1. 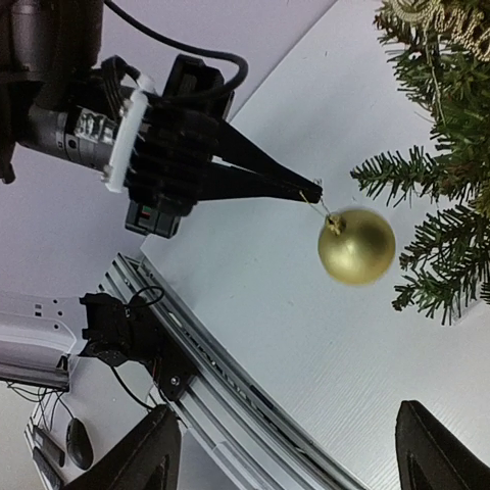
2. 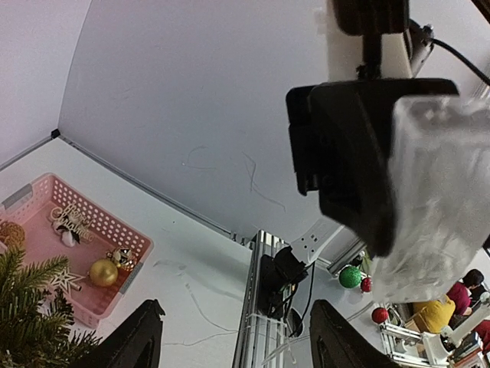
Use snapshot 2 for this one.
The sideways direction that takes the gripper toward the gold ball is left.
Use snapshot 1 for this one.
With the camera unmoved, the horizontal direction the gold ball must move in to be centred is left.
